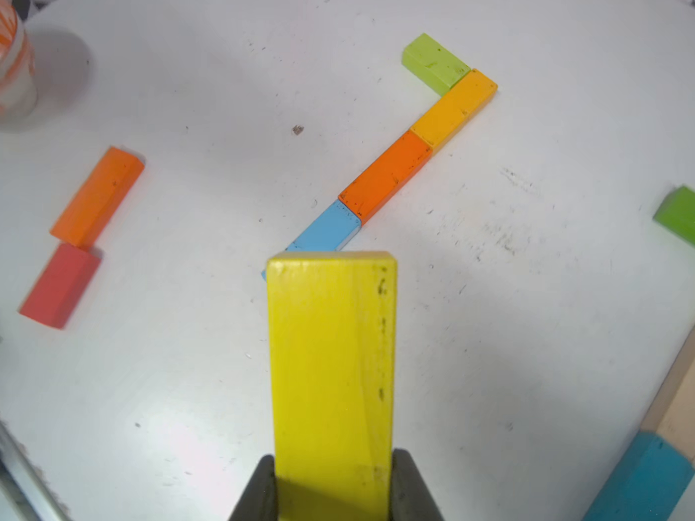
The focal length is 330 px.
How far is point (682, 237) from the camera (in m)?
0.270
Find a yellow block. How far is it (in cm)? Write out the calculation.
Position in the image: (331, 360)
Edges: (272, 410), (393, 410)
Span in pixels = 393 − 272 = 121 px
True span ≈ 2.8 cm
Depth = focal length × true span / span in pixels = 330 × 2.8 / 121 = 7.6 cm
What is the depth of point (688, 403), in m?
0.225
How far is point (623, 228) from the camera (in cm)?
27.9
